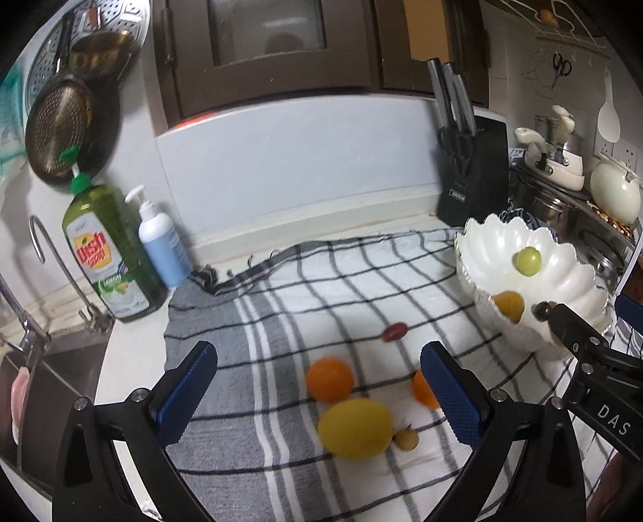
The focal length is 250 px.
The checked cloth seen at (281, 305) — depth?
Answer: ~33.5 centimetres
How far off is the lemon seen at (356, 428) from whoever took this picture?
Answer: ~16.0 centimetres
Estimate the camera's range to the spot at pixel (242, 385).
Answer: ~24.5 centimetres
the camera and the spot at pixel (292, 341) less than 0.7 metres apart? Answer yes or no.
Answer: Yes
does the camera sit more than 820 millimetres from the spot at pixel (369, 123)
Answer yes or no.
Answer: No
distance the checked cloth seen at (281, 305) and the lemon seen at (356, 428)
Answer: ~20.5 centimetres
